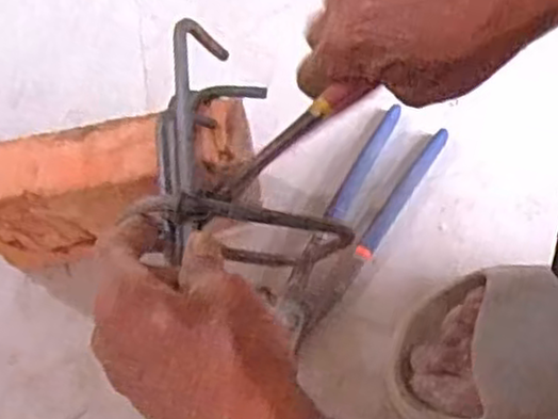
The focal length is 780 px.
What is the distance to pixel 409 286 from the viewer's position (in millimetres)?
567

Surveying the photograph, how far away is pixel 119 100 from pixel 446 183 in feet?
0.906

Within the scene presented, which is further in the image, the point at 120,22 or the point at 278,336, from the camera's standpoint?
the point at 120,22

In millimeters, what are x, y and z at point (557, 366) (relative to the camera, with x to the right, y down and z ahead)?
(169, 95, 461)

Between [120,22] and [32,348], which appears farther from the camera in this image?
[120,22]

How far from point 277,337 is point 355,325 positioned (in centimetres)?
22.6

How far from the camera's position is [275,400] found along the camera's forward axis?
30.6 centimetres

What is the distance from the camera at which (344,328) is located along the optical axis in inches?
21.58

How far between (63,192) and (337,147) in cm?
20.6

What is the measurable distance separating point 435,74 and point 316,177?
224 millimetres

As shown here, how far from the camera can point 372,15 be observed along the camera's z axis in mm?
388

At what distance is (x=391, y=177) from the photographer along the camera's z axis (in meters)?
0.597

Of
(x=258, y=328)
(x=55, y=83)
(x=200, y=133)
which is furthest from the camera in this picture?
(x=55, y=83)

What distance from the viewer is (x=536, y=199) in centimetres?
57.3

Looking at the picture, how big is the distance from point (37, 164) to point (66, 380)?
153 mm

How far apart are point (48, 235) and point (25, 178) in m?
0.055

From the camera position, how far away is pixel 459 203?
0.587 m

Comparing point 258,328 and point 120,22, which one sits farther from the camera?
point 120,22

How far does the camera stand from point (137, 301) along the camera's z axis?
0.339m

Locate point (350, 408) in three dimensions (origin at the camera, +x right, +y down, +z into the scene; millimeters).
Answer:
(49, 135, 519)

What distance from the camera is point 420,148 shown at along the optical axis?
23.47 inches

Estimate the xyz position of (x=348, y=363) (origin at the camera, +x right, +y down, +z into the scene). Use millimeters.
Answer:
(48, 106, 533)

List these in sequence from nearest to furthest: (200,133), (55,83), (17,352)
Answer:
(200,133) < (17,352) < (55,83)
